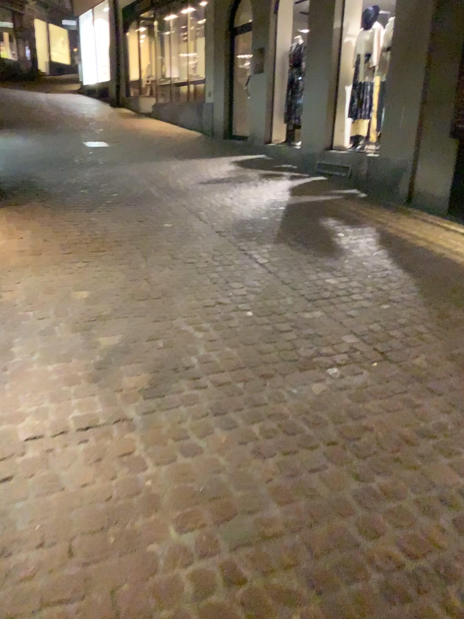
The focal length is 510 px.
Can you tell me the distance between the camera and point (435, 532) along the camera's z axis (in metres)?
1.67

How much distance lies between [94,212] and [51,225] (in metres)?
0.53

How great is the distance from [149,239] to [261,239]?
0.96 m

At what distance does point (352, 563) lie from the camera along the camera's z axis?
154 centimetres

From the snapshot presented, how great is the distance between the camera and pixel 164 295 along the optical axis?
10.8 ft

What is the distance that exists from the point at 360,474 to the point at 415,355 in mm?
1079

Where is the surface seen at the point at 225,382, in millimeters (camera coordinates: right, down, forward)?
(-30, 373, 2410)

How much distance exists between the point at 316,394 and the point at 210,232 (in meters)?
2.54

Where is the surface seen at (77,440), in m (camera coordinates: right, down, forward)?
(-0.59, 0.53, 1.97)

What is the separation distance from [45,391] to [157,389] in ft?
1.59

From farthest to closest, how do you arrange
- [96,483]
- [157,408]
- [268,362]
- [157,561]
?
[268,362] > [157,408] > [96,483] > [157,561]

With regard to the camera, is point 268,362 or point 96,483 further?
point 268,362

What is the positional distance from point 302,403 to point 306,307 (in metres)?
1.07

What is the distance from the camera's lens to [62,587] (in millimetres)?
1410

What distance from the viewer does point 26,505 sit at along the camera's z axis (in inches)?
65.5

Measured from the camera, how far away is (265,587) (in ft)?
4.73

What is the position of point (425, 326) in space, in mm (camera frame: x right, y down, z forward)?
(1181, 144, 3111)

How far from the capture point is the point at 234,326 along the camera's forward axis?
116 inches

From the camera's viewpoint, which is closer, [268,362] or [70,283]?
[268,362]

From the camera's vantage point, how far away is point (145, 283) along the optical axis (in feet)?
11.3

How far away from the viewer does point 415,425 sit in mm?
2199

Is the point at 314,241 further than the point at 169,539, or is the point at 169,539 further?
the point at 314,241

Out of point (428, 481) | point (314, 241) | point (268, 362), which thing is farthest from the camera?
point (314, 241)
